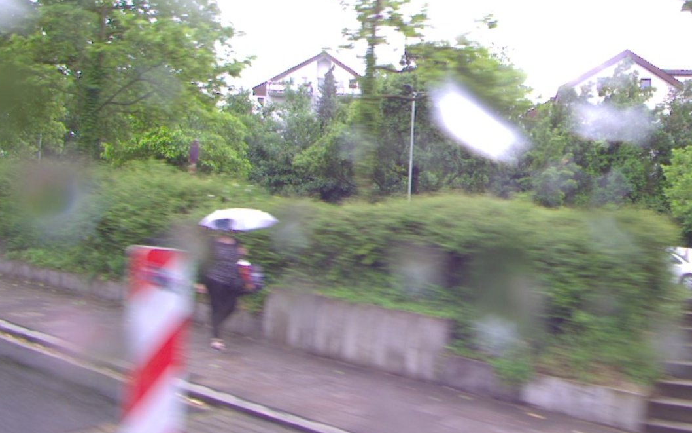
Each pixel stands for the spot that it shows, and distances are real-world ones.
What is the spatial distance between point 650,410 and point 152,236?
845 centimetres

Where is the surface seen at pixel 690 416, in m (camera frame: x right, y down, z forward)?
(3.35, 1.86, 5.77)

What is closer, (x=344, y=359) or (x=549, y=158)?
(x=344, y=359)

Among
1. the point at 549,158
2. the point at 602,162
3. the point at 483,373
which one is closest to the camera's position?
the point at 483,373

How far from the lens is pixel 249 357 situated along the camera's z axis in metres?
8.12

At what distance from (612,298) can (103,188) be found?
31.6 ft

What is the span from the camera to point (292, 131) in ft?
211

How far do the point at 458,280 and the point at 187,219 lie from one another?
551 cm

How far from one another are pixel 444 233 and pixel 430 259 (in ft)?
1.31

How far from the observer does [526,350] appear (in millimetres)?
6759

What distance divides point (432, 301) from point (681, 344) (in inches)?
116

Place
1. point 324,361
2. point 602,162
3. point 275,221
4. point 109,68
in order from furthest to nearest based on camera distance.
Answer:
point 602,162 > point 109,68 > point 275,221 > point 324,361

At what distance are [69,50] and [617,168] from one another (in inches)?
1655

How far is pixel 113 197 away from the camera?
41.7ft

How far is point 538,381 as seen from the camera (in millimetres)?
6407

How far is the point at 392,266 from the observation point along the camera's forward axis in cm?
845

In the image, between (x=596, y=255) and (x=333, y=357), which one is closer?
(x=596, y=255)

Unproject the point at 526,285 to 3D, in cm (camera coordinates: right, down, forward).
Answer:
(200, 73, 695)

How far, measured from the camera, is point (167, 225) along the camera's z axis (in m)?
11.1

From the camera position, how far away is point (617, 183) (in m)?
47.8

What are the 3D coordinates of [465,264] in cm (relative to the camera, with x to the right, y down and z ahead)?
(149, 57, 790)

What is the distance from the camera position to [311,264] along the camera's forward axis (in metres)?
9.16

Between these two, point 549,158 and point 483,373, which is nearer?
point 483,373
